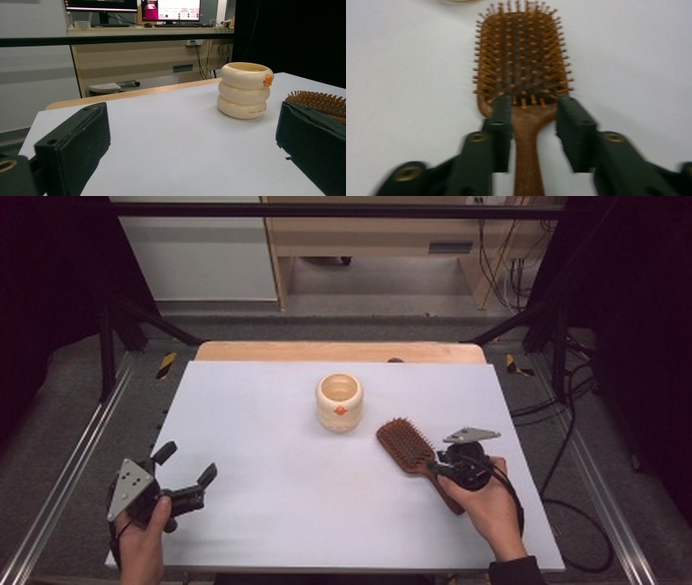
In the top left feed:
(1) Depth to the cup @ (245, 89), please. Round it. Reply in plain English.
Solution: From the viewpoint of this photo, the cup @ (245, 89) is 33 cm away.
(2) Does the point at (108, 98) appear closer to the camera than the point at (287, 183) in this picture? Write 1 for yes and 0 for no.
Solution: 0
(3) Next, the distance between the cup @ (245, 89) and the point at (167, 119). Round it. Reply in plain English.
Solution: The cup @ (245, 89) and the point at (167, 119) are 16 cm apart.
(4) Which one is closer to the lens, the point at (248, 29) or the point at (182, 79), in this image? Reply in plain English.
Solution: Weighing the point at (248, 29) against the point at (182, 79) for camera distance, the nearer is the point at (248, 29).
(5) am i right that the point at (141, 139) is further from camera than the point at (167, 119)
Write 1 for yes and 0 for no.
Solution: 0
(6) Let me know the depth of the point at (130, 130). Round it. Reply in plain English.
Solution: The camera is separated from the point at (130, 130) by 32 cm.
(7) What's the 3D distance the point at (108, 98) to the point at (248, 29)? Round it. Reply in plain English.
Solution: As the crow flies, the point at (108, 98) to the point at (248, 29) is 136 cm.
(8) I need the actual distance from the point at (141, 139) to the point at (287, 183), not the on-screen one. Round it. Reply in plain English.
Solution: A string stretched from the point at (141, 139) to the point at (287, 183) would measure 21 cm.
